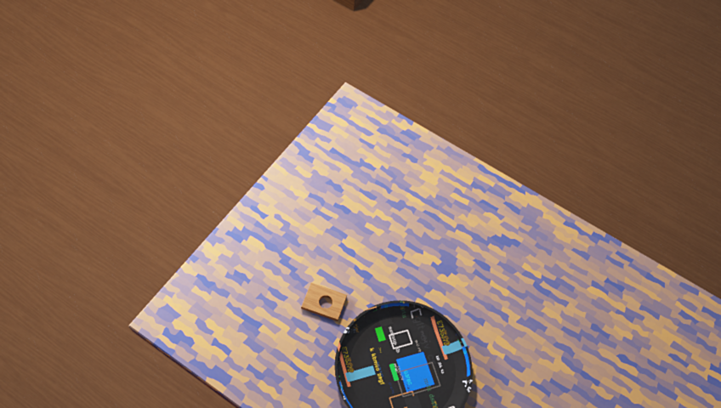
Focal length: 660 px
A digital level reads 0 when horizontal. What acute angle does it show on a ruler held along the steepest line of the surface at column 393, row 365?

about 0 degrees

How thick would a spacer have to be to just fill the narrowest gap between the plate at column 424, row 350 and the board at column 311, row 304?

about 2.2cm

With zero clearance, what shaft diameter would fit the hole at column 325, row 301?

about 2.2cm

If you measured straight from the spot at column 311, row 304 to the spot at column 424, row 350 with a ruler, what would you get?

about 18.7cm

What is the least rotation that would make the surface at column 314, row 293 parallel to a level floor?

about 0 degrees

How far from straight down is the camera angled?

about 29 degrees

